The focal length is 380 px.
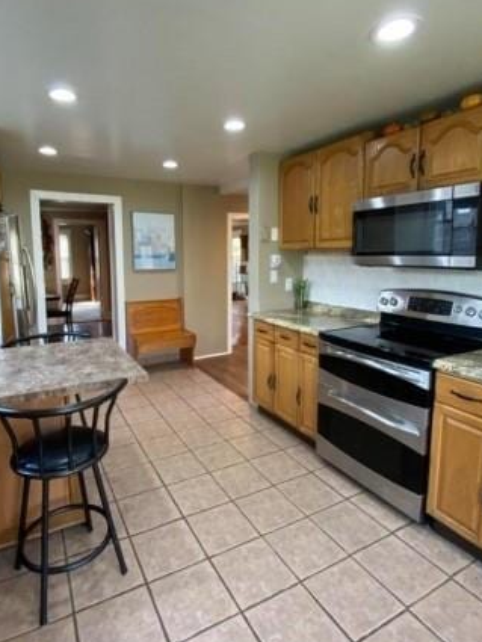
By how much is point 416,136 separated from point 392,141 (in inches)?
6.6

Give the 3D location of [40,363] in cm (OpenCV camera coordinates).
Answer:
(-106, 21, 192)

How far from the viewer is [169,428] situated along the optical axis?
3.24 metres

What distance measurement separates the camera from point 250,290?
3.50 meters

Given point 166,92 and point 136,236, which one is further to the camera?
point 136,236

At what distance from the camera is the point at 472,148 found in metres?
2.07

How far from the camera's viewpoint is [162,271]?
4878mm

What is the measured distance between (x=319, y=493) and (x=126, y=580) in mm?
1220

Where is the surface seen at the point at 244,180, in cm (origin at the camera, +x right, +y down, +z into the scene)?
(2, -170, 441)

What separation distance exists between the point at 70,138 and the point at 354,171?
2.23m

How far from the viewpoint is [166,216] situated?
4781 mm

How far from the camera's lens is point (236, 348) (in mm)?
5813

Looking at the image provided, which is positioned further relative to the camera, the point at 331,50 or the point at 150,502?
the point at 150,502

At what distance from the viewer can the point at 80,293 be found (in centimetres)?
1113

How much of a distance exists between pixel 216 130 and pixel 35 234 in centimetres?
257

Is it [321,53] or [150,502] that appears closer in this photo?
[321,53]

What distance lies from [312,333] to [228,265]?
2725 mm

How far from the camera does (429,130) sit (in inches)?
88.0

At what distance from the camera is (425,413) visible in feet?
6.71

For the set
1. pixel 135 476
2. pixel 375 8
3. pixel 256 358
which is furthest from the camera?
pixel 256 358

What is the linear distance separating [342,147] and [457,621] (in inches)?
106

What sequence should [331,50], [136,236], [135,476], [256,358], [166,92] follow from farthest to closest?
[136,236] → [256,358] → [135,476] → [166,92] → [331,50]

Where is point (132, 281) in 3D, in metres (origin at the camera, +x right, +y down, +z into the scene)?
(-1.41, -0.52, 4.71)
